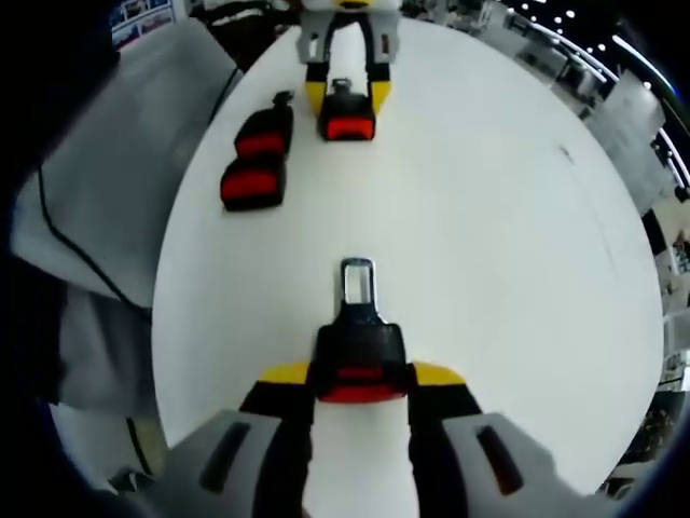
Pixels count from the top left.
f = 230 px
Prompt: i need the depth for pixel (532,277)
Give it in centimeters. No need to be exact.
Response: 16 cm

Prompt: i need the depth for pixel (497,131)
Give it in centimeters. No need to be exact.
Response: 23 cm

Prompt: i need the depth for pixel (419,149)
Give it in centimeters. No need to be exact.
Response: 20 cm

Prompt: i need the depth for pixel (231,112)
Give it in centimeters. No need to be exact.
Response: 23 cm

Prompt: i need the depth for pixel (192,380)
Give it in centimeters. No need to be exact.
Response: 12 cm

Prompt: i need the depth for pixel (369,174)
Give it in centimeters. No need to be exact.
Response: 19 cm

